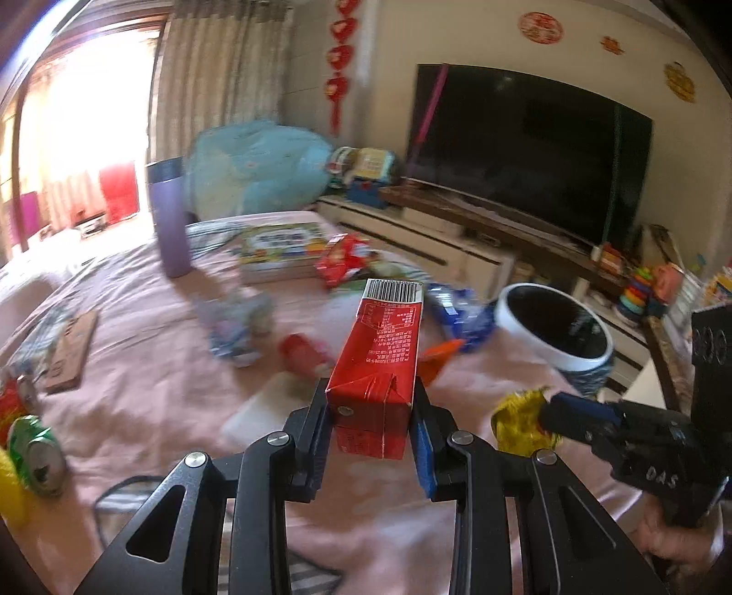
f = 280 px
(1) If a grasp were aimed at the exact centre of this view, on which side of the pink cover at (x=153, y=399) would the gripper close, right or left?
Solution: Right.
(2) If the two objects were actually the same size, which would look bigger in the image, the red packet at (x=369, y=389) or the blue wrapper at (x=466, y=319)?
Solution: The red packet.
(3) Judging sizes from this photo as if everything were the same distance away, would you overestimate or underestimate the size of the blue wrapper at (x=466, y=319) relative to the red packet at (x=369, y=389)?
Solution: Underestimate.
